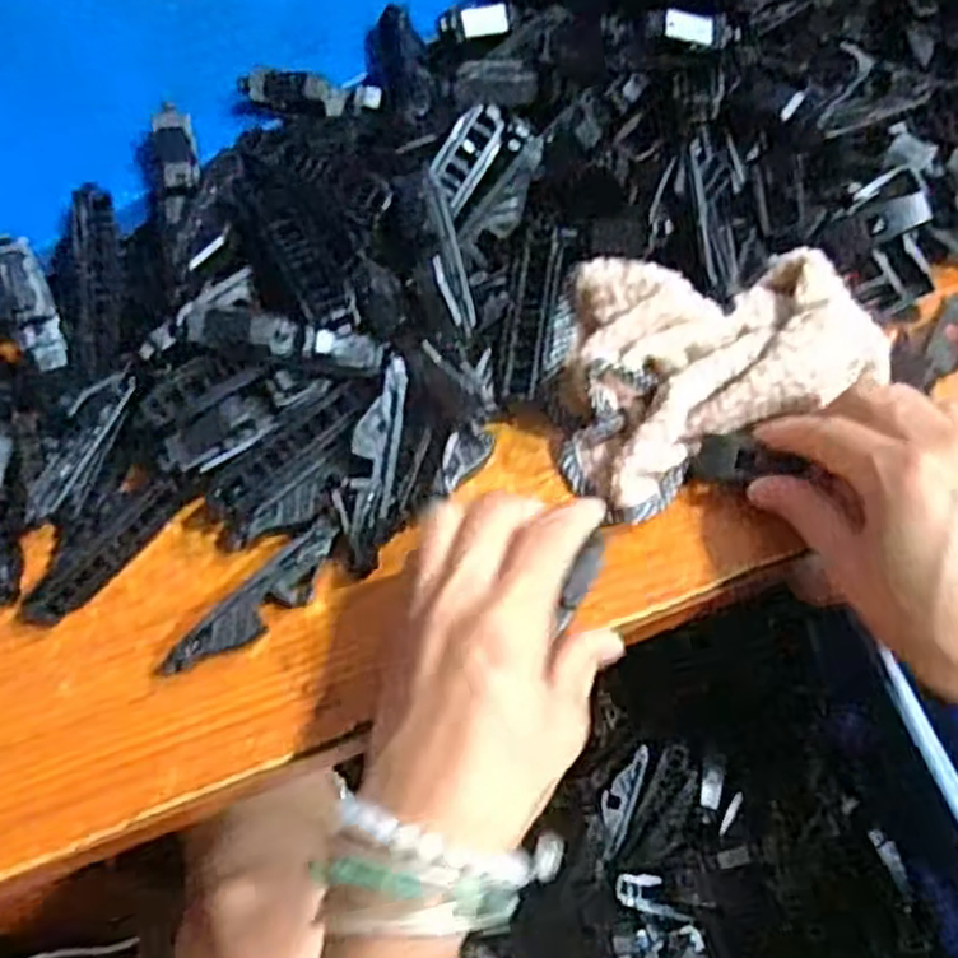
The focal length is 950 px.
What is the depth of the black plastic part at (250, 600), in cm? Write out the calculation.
Edge pixels: (165, 674), (336, 524)
Physical size ≈ 8.6 cm
Size in pixels = √((336 − 165)² + (674 − 524)²) = 227 px
Distance from the camera = focal length × physical size ÷ size in pixels = 950 × 8.6 ÷ 227 = 36.0 cm
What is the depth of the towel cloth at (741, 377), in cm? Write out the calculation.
Edge pixels: (563, 382), (889, 382)
Physical size ≈ 12.8 cm
Size in pixels = 889 − 563 = 326 px
Distance from the camera = focal length × physical size ÷ size in pixels = 950 × 12.8 ÷ 326 = 37.3 cm
